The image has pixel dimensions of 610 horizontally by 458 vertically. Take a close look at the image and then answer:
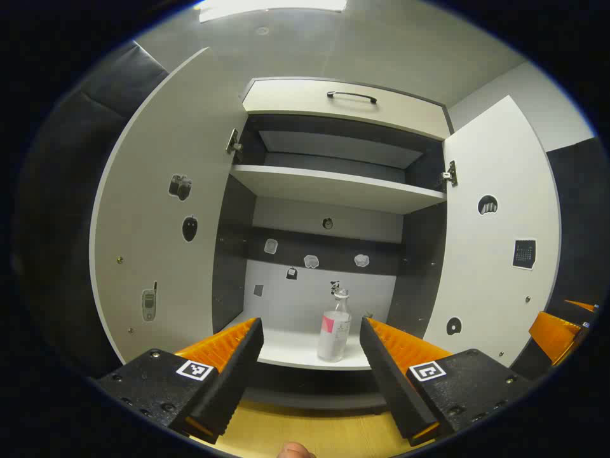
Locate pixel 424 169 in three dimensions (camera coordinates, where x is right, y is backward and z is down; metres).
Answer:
(0.327, -0.468, -0.188)

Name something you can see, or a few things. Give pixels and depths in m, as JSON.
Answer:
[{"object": "bottle", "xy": [335, 331], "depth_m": 0.347}, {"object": "cabinet", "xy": [346, 105], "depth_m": 0.378}, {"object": "bottom shelf", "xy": [295, 350], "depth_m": 0.403}]

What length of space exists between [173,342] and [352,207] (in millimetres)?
602

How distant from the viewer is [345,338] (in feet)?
1.167

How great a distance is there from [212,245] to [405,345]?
0.356 metres

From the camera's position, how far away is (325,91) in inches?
15.07

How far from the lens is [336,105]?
0.378m

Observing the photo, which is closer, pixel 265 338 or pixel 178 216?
pixel 178 216

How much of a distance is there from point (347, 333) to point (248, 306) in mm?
377

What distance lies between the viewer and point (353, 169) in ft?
2.080

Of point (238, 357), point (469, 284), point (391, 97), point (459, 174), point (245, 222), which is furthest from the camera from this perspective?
point (245, 222)

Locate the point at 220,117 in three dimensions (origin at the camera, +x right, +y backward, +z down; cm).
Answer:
(-14.5, -27.7, -21.4)

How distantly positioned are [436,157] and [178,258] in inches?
23.12

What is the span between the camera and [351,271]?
606 millimetres

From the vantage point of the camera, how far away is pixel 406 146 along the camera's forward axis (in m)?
0.447

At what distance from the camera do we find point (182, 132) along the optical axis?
0.200 m

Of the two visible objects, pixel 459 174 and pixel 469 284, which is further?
pixel 459 174

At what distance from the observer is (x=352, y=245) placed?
0.612 m
